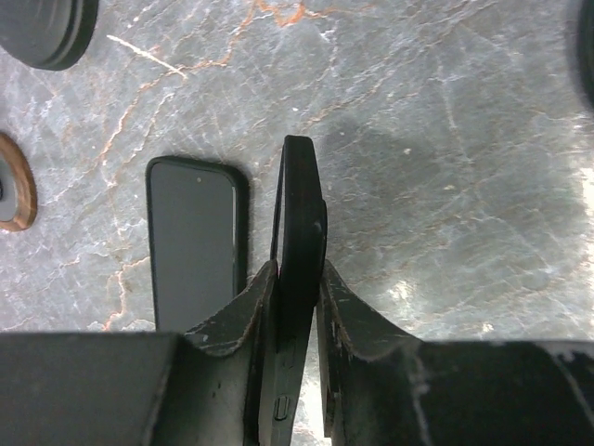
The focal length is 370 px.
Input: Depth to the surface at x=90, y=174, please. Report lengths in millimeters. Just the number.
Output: 279
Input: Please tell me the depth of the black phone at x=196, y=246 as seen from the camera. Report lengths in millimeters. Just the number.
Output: 236
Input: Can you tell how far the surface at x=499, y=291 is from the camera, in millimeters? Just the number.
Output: 174
